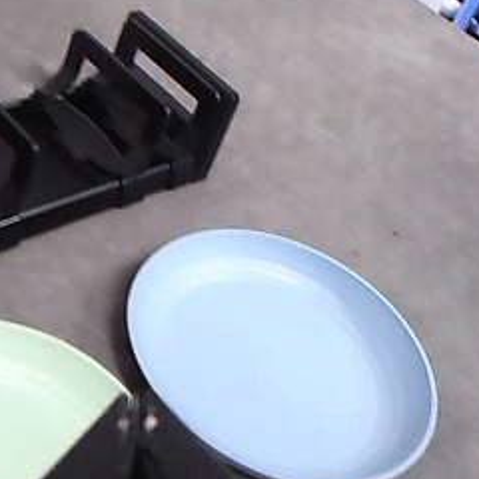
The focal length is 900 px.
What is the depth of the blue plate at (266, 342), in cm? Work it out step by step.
Actual size ≈ 20.2 cm
Opposite edges: (156, 253), (410, 465)
Size in the image = √((410 − 156)² + (465 − 253)²) = 331 px
Distance from the camera = focal length × actual size ÷ size in the image = 900 × 20.2 ÷ 331 = 54.9 cm
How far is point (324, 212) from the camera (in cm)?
71.1
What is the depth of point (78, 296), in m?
0.571
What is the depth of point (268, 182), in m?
0.720
